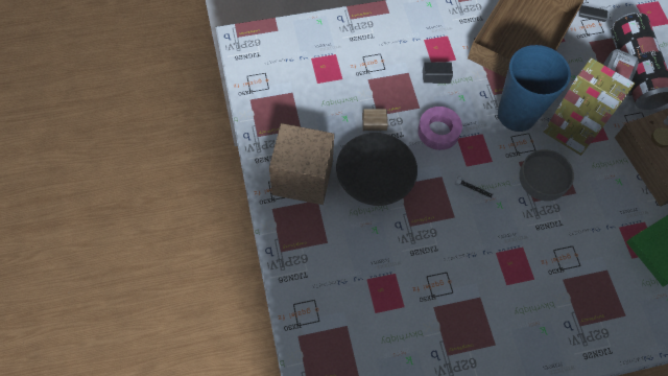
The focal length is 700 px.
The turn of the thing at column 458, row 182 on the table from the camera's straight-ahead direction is 67°.
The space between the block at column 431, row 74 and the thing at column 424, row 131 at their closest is 5 cm.
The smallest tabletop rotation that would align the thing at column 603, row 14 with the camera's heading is 81°.
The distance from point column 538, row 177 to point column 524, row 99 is 11 cm.
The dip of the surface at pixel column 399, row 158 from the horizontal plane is 46°.
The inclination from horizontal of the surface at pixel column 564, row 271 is 0°.
